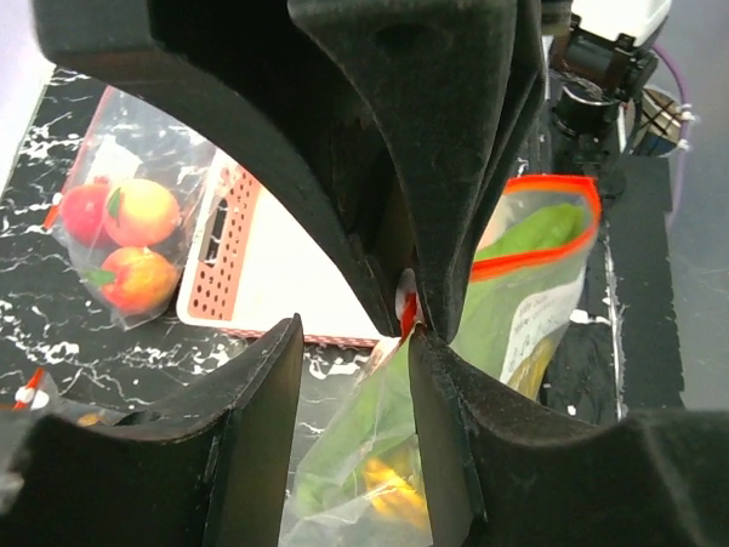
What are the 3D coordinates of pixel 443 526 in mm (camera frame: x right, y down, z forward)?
(15, 47, 88)

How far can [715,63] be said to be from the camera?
52.9 centimetres

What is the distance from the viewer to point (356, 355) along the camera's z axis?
48.3 cm

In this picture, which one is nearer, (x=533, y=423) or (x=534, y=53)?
(x=533, y=423)

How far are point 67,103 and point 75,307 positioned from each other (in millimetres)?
336

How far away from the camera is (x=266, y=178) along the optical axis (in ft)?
0.32

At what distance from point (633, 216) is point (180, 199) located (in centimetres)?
48.0

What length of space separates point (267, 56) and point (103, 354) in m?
0.56

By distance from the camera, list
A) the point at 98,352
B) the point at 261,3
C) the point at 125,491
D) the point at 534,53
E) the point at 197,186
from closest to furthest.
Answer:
the point at 125,491 → the point at 261,3 → the point at 534,53 → the point at 197,186 → the point at 98,352

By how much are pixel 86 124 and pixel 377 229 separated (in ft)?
2.35

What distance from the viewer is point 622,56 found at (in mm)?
391

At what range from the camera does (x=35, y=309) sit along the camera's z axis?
575 millimetres

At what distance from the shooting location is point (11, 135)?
0.68 metres

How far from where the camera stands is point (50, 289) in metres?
0.58

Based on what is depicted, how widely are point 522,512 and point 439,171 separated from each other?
55 mm

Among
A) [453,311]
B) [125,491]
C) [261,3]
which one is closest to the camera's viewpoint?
[125,491]

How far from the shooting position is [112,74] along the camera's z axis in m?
0.07

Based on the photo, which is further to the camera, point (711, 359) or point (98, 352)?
point (98, 352)

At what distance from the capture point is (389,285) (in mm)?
129

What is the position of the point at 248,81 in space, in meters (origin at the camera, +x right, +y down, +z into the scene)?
(-0.018, -0.029, 0.072)

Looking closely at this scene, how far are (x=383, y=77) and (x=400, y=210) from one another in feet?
0.24

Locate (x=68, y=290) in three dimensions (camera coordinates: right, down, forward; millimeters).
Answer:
(-365, 21, 577)
